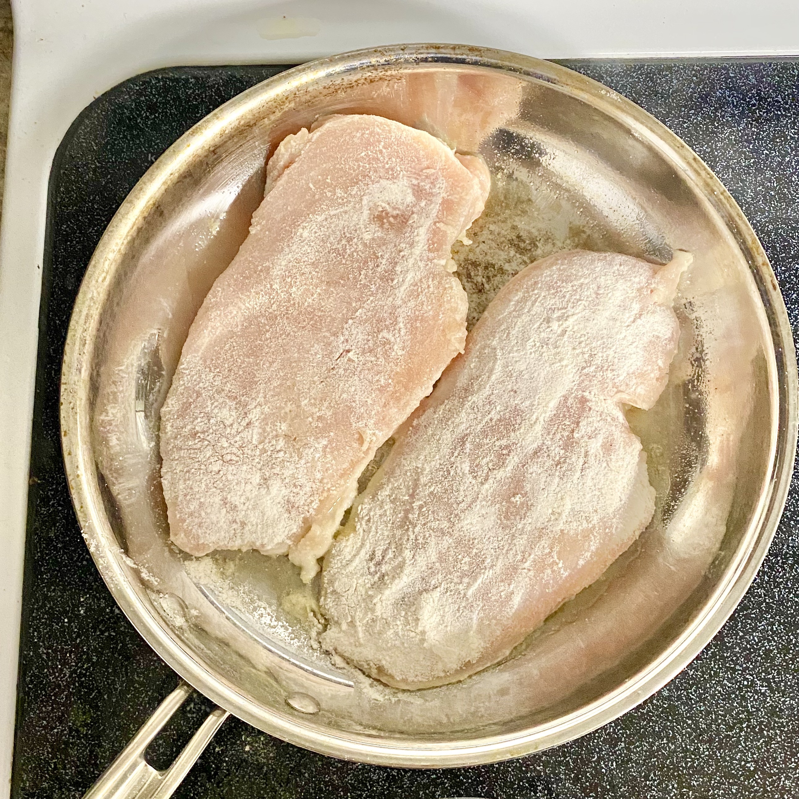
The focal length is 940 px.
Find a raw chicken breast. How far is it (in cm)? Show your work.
Location: (317, 335)
Edges: (202, 553), (416, 131)
Apparent span = sqrt((416 - 202)^2 + (553 - 131)^2) = 473 px
Physical span ≈ 18.5 cm
Distance from the camera = focal length * physical span / apparent span = 940 * 18.5 / 473 = 36.8 cm
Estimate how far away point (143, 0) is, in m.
0.379
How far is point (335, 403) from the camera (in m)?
0.365
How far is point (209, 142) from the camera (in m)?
0.355
